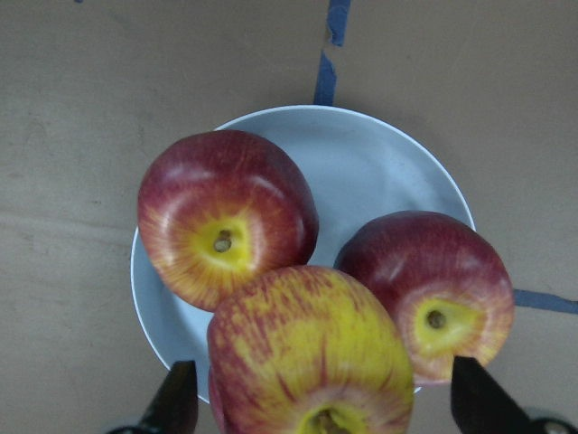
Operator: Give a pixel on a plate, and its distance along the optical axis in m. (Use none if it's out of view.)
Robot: (380,163), 0.214m
